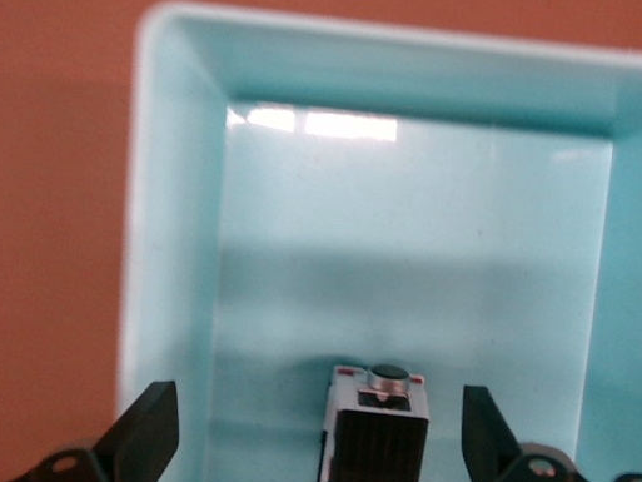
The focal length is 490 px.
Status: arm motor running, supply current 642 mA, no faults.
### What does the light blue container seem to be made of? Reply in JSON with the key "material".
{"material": "plastic"}

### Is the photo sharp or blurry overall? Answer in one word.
Blurry

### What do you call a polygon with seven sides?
A heptagon

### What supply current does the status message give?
The supply current is 642 mA.

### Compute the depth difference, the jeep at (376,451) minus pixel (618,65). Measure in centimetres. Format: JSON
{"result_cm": 7}

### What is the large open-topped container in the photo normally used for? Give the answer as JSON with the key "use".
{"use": "holding or storing things"}

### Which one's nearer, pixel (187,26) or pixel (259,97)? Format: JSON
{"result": "pixel (187,26)"}

